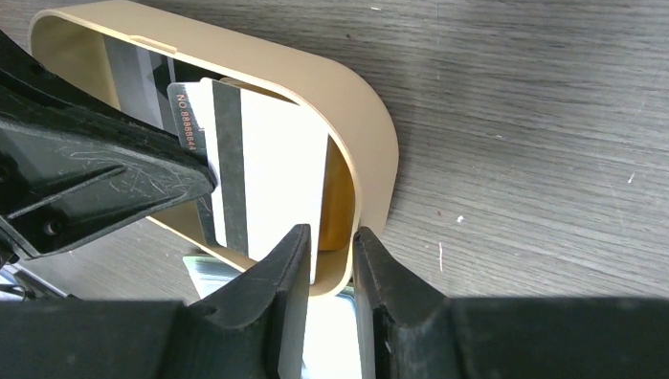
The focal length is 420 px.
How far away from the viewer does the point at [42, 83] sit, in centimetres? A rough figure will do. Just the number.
16
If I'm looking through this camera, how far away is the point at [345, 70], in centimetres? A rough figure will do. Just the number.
16
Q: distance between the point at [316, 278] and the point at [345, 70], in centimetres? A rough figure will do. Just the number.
9
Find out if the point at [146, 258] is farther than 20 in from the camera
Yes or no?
no
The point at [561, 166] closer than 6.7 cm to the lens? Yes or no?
no
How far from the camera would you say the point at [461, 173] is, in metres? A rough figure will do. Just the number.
0.16
